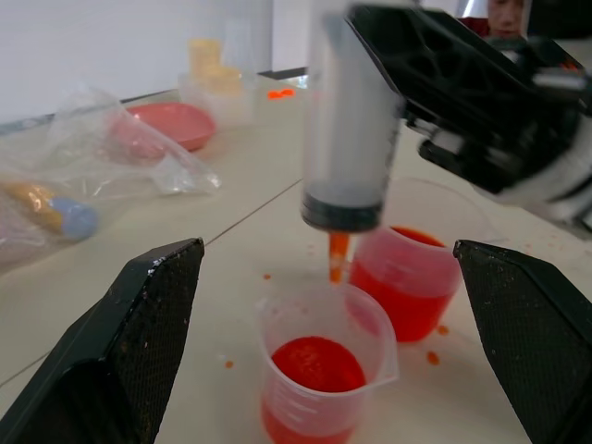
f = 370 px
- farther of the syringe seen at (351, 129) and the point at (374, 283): the point at (374, 283)
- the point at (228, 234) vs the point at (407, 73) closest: the point at (407, 73)
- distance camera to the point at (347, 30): 11.8 cm
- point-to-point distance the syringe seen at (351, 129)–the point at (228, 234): 27.7 cm
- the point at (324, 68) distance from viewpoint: 12.9 cm
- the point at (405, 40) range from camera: 11.2 cm
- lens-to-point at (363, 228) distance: 16.2 cm
